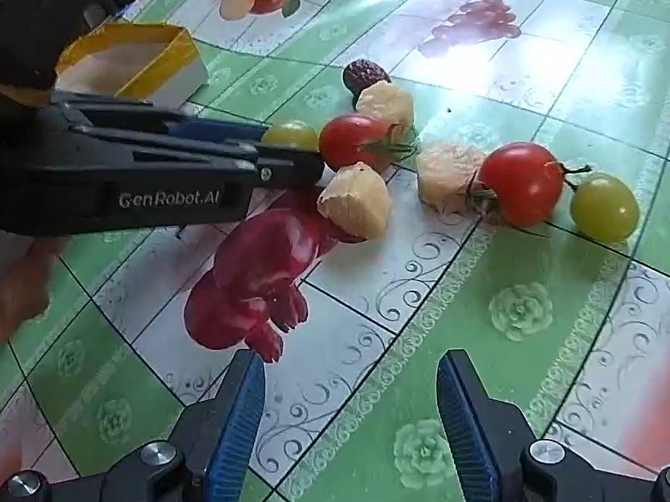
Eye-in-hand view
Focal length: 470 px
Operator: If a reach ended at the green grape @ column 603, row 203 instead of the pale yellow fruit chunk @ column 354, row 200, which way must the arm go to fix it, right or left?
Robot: left
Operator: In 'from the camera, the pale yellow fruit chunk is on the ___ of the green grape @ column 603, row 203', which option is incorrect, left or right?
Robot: right
